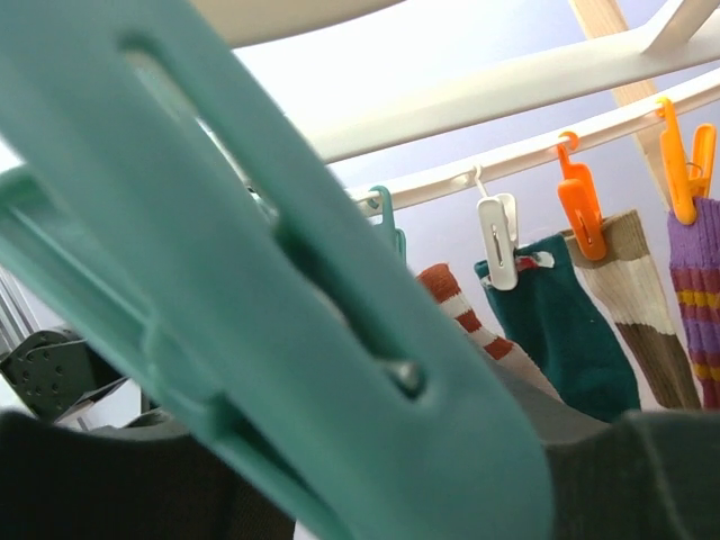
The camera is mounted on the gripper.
- Find out if the spot at pixel (x=668, y=381) is farther than 0.1 metres from the camera
Write 1 for yes and 0 for no.
- 1
- Find out if the spot at pixel (x=186, y=489) is farther than 0.1 metres from the camera
Write 1 for yes and 0 for no.
- 0
- Find out if the spot at pixel (x=388, y=172) is farther than 0.4 metres from the camera
Write 1 for yes and 0 for no.
- 1
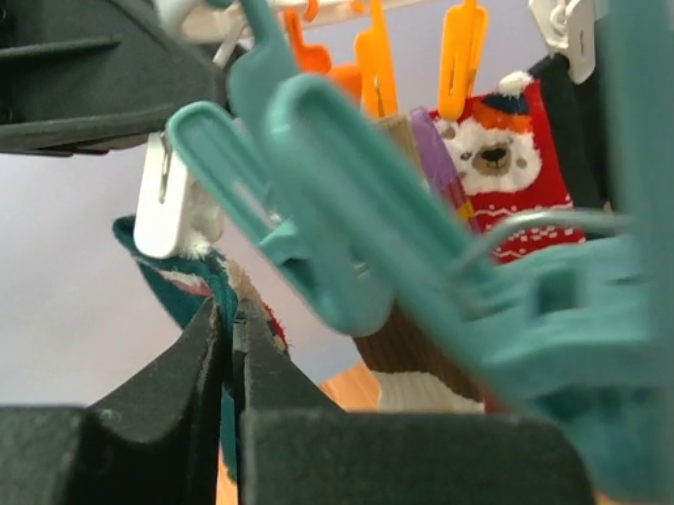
- Find out if the spot at pixel (x=571, y=16) is farther than 0.5 metres from the camera
Write 1 for yes and 0 for no.
- 0
- Find out if the spot at pixel (x=488, y=195) is farther than 0.47 metres from the camera
Write 1 for yes and 0 for no.
- 0
- Find out if the spot at pixel (x=657, y=164) is farther than 0.13 metres from the camera
Write 1 for yes and 0 for no.
- 0
